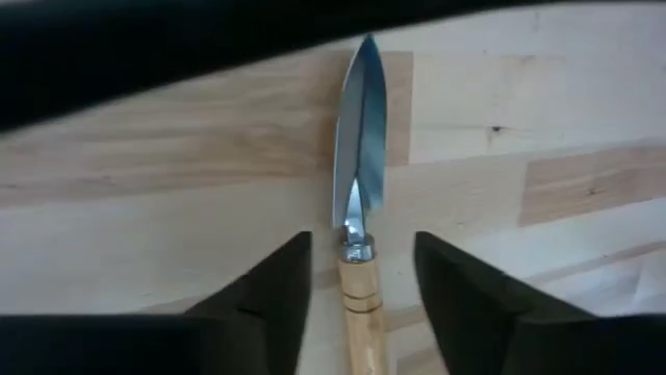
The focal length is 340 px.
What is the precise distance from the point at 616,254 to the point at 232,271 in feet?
1.091

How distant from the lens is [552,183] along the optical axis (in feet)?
0.730

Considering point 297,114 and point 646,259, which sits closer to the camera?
point 297,114

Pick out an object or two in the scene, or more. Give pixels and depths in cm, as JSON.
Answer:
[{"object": "pale wooden handle", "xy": [361, 317], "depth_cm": 15.1}, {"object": "silver blade", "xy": [359, 156], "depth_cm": 12.9}]

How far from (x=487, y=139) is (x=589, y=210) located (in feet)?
0.451

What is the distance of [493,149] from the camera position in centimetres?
18.9

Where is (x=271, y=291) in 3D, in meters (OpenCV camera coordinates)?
(-0.013, 0.020, 0.067)

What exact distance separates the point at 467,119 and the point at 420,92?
35 mm

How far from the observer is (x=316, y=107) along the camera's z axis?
0.447 feet

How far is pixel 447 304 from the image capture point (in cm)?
8.0

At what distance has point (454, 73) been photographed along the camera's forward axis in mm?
162

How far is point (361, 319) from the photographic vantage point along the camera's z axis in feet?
0.498

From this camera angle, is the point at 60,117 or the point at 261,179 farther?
the point at 261,179

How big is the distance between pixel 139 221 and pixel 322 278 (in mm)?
82

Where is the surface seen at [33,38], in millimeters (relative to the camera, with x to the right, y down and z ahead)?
(-85, -43, 94)

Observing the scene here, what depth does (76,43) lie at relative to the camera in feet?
0.323

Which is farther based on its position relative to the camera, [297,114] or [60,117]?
[297,114]

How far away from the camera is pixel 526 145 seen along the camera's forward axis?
0.200 meters
